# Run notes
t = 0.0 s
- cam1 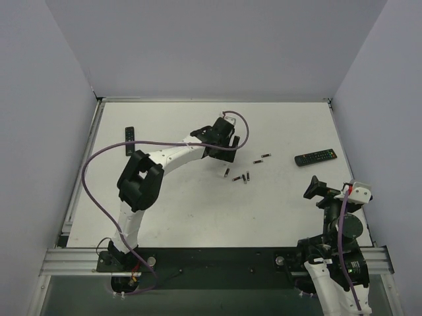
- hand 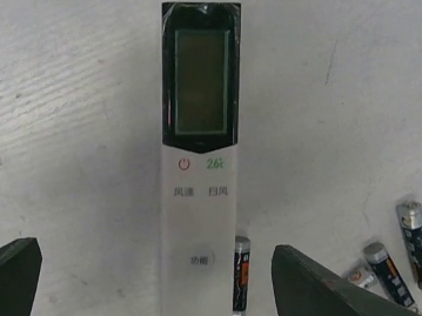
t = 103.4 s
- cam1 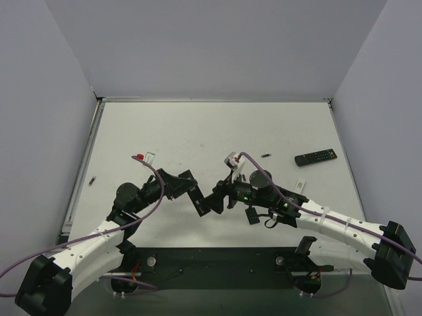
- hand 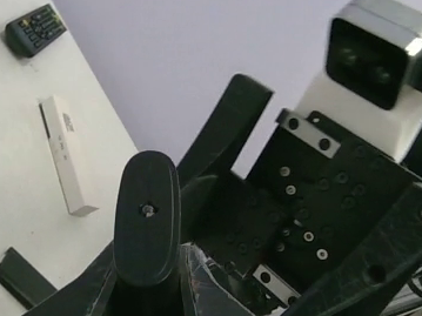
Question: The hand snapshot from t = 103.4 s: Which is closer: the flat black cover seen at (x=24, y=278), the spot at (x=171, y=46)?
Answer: flat black cover seen at (x=24, y=278)

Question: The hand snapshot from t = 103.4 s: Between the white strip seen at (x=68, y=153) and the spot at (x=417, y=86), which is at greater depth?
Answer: white strip seen at (x=68, y=153)

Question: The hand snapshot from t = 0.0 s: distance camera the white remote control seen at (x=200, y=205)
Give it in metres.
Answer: 0.18

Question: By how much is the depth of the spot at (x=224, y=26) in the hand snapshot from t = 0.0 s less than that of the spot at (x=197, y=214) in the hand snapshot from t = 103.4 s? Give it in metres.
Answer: 0.08

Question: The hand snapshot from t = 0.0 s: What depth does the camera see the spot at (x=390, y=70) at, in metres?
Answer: 0.21

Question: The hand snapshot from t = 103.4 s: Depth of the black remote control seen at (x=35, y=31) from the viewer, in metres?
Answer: 0.59

